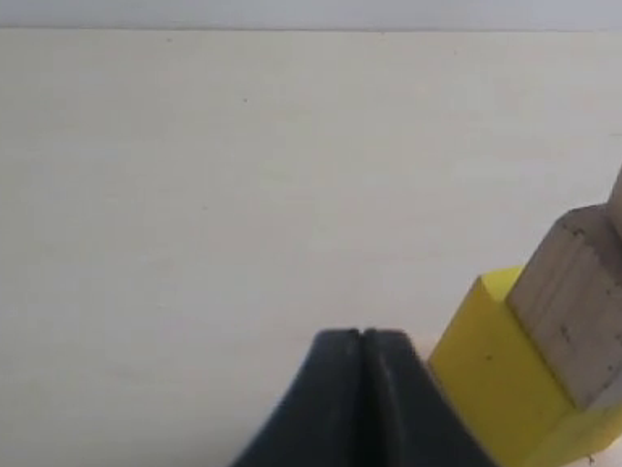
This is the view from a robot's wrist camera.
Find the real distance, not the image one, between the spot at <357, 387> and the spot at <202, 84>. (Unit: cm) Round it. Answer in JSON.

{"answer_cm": 49}

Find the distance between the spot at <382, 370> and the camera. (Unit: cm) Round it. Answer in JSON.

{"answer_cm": 10}

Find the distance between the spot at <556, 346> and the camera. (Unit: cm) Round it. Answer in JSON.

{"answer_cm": 27}

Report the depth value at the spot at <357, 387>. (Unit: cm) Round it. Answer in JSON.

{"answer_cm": 10}

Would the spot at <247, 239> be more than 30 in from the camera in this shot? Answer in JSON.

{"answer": false}

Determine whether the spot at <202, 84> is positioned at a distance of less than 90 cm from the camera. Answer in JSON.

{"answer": true}

